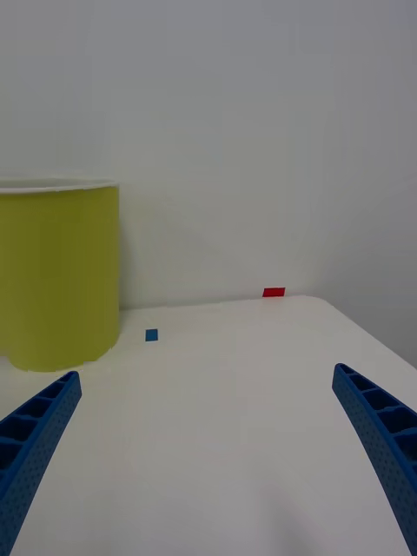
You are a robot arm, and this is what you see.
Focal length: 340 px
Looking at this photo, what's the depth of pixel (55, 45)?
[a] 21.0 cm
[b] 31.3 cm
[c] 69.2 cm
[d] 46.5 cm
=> d
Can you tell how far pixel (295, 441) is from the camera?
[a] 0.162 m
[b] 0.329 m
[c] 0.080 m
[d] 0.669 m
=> b
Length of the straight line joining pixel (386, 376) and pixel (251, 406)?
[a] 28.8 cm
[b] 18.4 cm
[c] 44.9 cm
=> b
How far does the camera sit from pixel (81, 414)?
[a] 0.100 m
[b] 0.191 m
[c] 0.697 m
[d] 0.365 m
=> d
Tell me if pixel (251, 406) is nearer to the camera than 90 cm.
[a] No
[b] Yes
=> b
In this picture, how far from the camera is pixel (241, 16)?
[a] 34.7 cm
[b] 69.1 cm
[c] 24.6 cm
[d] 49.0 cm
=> d
